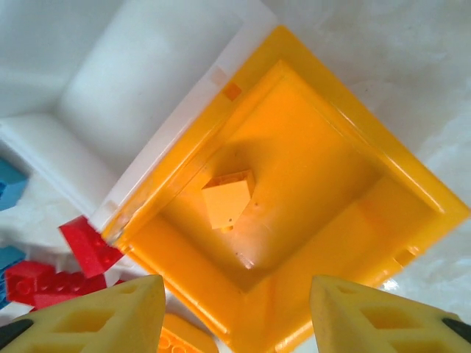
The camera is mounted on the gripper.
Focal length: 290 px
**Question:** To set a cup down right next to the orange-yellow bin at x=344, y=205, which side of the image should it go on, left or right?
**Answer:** right

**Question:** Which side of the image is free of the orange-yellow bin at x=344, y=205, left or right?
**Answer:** left

